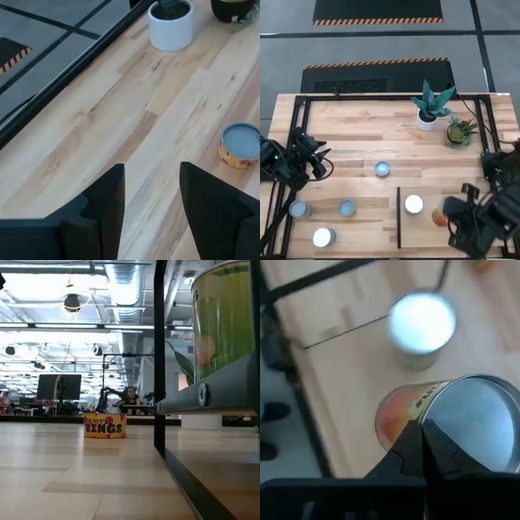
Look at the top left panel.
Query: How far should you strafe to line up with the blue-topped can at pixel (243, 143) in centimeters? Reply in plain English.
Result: 15.9 cm right.
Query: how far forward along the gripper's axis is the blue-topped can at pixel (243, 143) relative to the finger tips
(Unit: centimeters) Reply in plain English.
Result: 22.7 cm ahead.
